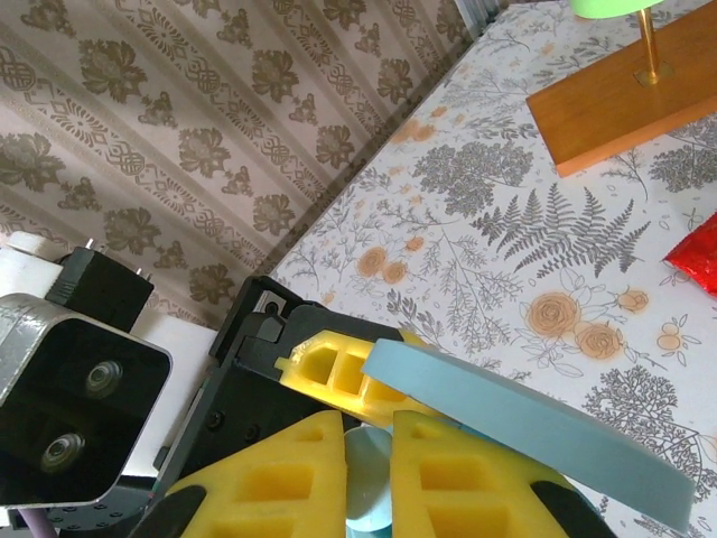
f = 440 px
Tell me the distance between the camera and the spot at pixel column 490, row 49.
608 millimeters.

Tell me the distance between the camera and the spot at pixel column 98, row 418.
104 millimeters.

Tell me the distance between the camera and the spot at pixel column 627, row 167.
383 millimeters.

